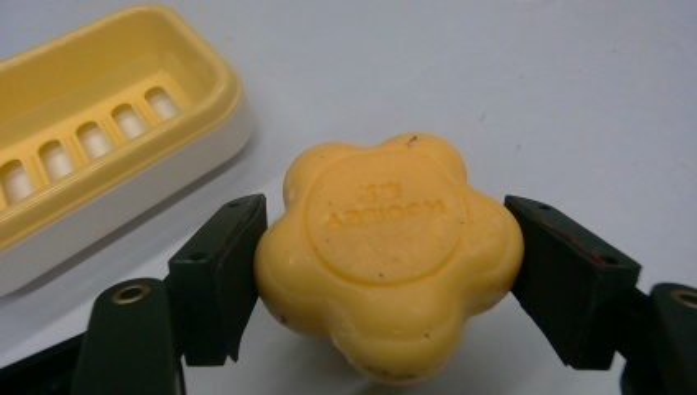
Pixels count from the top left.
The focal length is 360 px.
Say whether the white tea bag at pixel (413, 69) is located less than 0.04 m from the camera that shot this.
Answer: I don't see a white tea bag.
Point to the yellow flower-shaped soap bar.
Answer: (387, 247)
